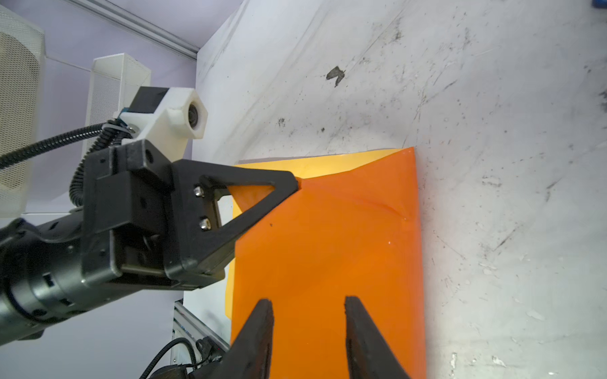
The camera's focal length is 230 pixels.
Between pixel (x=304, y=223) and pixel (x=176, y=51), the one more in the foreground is pixel (x=304, y=223).
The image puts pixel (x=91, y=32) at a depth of 55.1 cm.
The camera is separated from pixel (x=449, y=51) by 22.0 cm.
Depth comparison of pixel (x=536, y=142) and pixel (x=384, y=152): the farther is pixel (x=384, y=152).
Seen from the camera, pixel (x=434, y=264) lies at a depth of 22.1 cm.
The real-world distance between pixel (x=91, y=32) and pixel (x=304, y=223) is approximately 76.6 cm.
